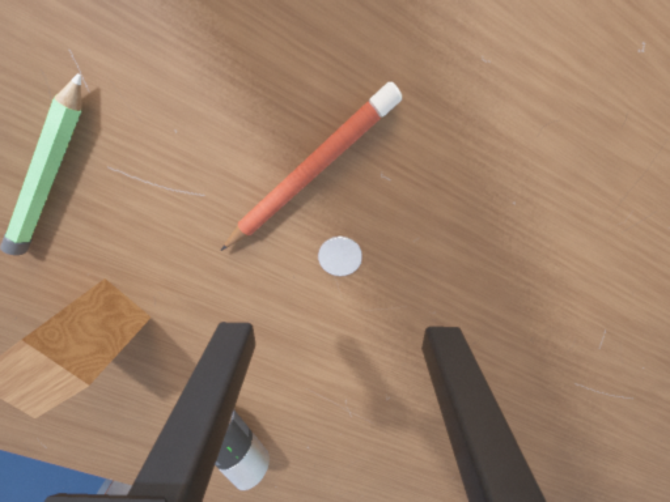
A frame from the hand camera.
the pen located at (318, 161) depth (from camera)	5.5 in.
the battery located at (242, 455) distance from viewpoint	8.8 in.
the block located at (68, 349) vs the spot at pixel (143, 302) closest	The block located at (68, 349).
farther from camera (the pencil located at (43, 167) vs the spot at pixel (92, 228))	The spot at pixel (92, 228).
